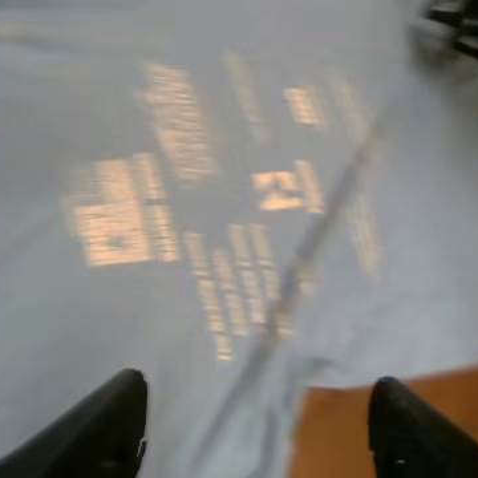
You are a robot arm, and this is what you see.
Q1. How far does the shirt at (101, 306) sit to either side of the jaws?
A1. left 4.9 inches

Q2. Would the gripper still be short of the shirt after advancing 20 inches in the direction it points?
A2. no

